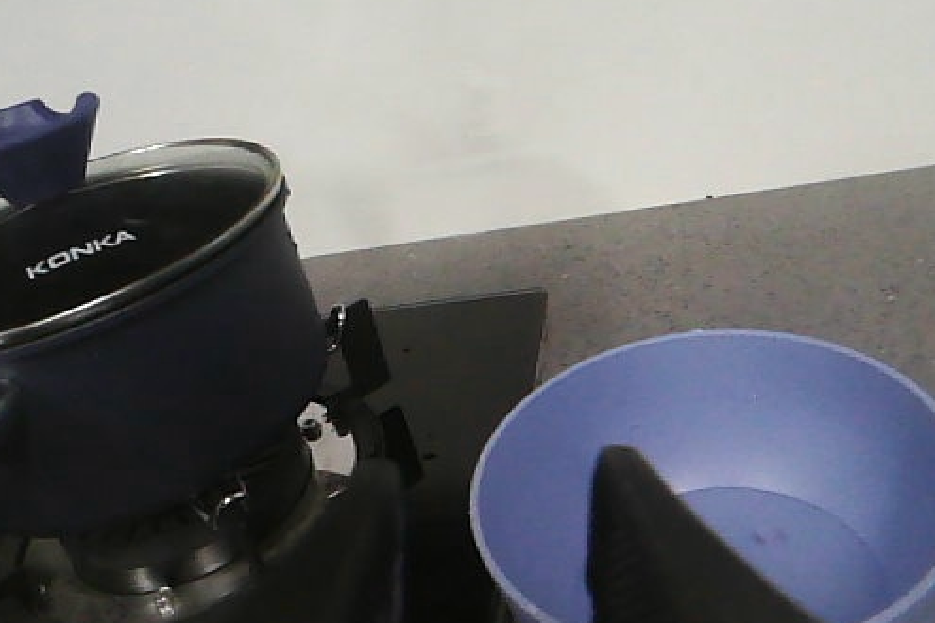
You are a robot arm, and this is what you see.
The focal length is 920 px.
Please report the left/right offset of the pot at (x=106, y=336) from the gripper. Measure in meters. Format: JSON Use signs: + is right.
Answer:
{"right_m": -0.127}
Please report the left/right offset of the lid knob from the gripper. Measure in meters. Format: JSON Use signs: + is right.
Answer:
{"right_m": -0.175}
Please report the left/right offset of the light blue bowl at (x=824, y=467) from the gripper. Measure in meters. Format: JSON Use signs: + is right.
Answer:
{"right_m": 0.122}
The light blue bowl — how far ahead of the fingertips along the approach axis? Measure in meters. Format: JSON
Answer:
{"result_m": 0.193}
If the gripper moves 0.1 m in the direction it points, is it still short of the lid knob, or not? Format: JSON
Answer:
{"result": true}
